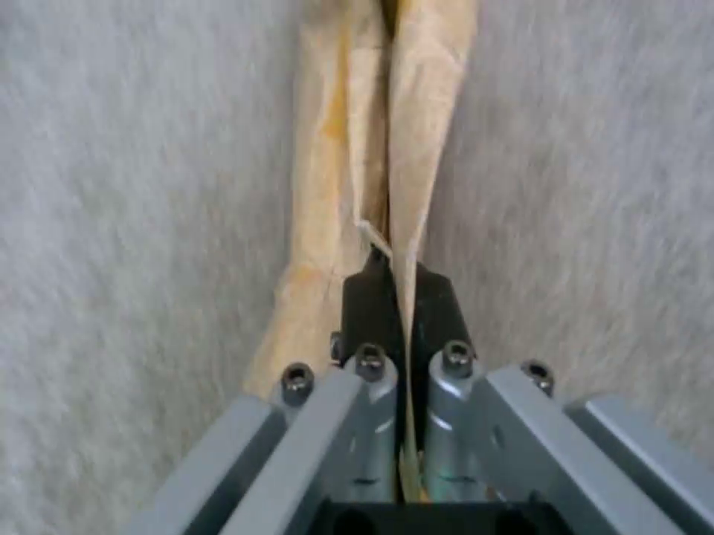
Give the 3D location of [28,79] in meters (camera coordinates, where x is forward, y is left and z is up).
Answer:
(0.189, 0.175, 0.075)

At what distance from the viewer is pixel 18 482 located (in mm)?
152

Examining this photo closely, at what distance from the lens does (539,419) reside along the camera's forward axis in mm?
70

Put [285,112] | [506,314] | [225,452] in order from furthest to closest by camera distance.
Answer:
1. [285,112]
2. [506,314]
3. [225,452]

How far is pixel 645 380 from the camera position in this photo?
142mm

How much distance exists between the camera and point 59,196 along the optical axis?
175 mm

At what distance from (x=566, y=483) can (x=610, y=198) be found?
0.430ft

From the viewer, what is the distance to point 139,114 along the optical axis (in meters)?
0.181

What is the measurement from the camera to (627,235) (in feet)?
0.500

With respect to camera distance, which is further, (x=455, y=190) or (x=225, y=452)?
(x=455, y=190)

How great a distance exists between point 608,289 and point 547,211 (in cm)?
3.4

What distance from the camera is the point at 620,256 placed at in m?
0.151

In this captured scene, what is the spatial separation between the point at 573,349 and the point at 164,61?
21.9 cm

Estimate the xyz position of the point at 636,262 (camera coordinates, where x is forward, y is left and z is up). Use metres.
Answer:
(0.150, -0.116, 0.002)

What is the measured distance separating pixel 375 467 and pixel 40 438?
15.6 cm

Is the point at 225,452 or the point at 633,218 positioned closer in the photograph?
the point at 225,452

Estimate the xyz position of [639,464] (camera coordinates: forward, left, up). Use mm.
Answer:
(64, -50, -26)

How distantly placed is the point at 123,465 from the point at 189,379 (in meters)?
0.037

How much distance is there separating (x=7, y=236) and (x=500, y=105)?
24.1 cm

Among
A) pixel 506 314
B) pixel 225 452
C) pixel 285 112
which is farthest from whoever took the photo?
pixel 285 112

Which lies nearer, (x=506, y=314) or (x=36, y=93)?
(x=506, y=314)

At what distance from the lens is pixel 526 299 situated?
0.151 metres

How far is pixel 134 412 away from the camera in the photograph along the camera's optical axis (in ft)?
0.504
